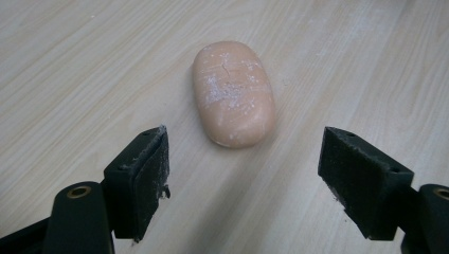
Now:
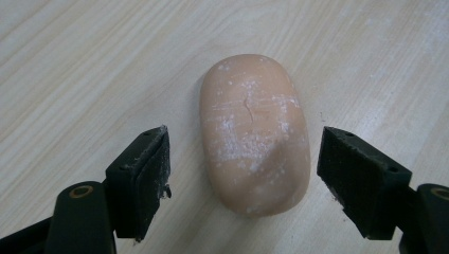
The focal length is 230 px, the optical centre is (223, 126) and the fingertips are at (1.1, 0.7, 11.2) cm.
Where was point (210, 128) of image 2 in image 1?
[199, 85]
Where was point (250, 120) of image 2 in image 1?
[227, 76]
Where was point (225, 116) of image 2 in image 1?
[209, 75]
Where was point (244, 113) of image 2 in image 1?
[222, 72]
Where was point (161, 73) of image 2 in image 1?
[163, 64]
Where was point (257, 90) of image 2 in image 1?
[231, 58]
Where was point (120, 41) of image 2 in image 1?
[133, 46]
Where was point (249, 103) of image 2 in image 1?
[226, 65]
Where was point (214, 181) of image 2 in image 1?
[204, 119]
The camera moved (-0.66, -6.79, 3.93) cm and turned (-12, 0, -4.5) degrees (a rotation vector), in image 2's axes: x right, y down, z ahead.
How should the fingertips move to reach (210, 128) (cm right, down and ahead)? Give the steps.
In image 1: (199, 85)
Lens distortion: small
With the camera's turn undone = (199, 85) rotated by (12, 0, 4.5) degrees = (203, 31)
Shift in y = 31 - 128 = -97 px
Pixels from centre = 31 - 126 = -95 px
Depth = (focal length * move down - pixels from centre * move ahead) / shift = (230 * (-6.79) - (-95) * 3.93) / (-97) = (-1561.7 - (-373.35)) / (-97) = -1188.35 / (-97) = 12.3 cm
Right of the camera = (x - centre x) * depth / focal length = (210 - 223) * 12.3 / 230 = -0.7 cm
Down from the camera = (y - centre y) * depth / focal length = (128 - 126) * 12.3 / 230 = 0.1 cm
Offset = (right, down, depth) - fingertips = (-0.7, 0.1, 12.3) - (1.1, 0.7, 11.2) = (-1.8, -0.6, 1.1) cm
If I closed now, would that point be between the fingertips? maybe
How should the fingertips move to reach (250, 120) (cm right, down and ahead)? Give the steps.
In image 1: (227, 76)
Lens distortion: small
With the camera's turn undone = (227, 76) rotated by (12, 0, 4.5) degrees = (233, 23)
Shift in y = 23 - 120 = -97 px
Pixels from centre = 23 - 126 = -103 px
Depth = (focal length * move down - pixels from centre * move ahead) / shift = (230 * (-6.79) - (-103) * 3.93) / (-97) = (-1561.7 - (-404.79)) / (-97) = -1156.91 / (-97) = 11.9 cm
Right of the camera = (x - centre x) * depth / focal length = (250 - 223) * 11.9 / 230 = 1.4 cm
Down from the camera = (y - centre y) * depth / focal length = (120 - 126) * 11.9 / 230 = -0.3 cm
Offset = (right, down, depth) - fingertips = (1.4, -0.3, 11.9) - (1.1, 0.7, 11.2) = (0.3, -1.0, 0.7) cm
If I closed now, would that point be between the fingertips? maybe
